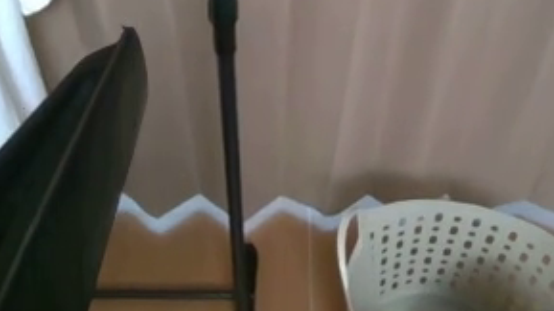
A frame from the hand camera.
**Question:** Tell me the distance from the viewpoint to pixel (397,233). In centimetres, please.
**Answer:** 117.1 centimetres

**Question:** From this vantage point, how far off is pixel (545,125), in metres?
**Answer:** 1.250 metres

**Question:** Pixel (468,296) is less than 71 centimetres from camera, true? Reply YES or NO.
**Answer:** NO

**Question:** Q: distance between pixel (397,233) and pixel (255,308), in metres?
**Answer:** 0.377 metres

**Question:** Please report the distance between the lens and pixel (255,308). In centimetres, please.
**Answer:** 136.4 centimetres

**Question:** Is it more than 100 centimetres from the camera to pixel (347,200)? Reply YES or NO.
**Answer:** YES

